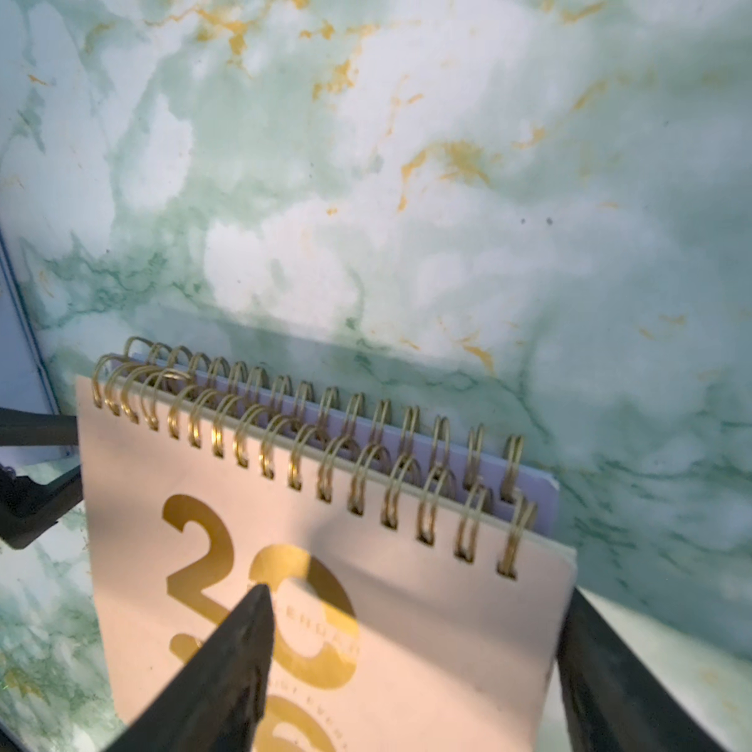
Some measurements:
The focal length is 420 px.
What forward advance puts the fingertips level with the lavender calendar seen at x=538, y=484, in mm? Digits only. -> 15
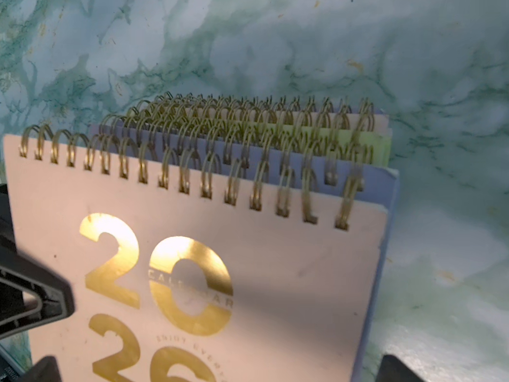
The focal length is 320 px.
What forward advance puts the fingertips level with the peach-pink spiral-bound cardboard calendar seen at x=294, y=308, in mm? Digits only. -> 15
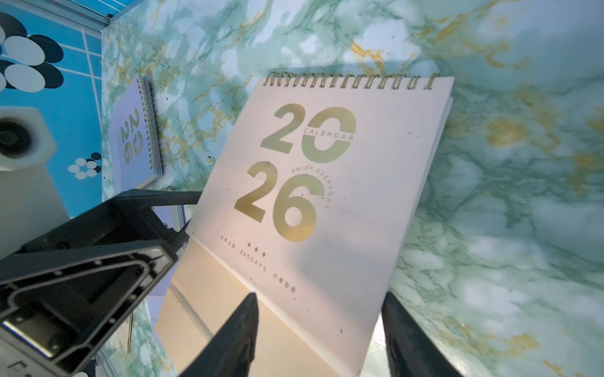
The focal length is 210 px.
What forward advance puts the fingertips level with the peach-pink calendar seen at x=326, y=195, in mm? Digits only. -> 38
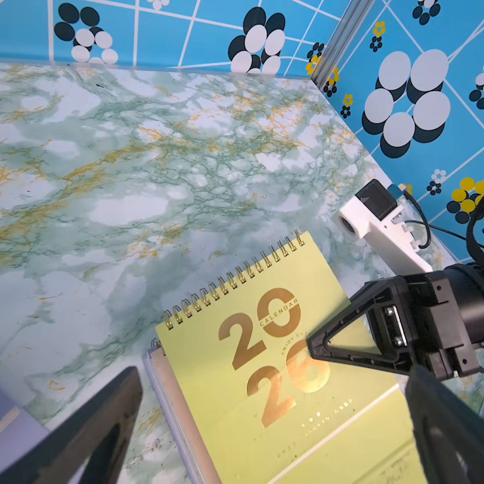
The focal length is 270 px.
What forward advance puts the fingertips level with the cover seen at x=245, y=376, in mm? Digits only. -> 77
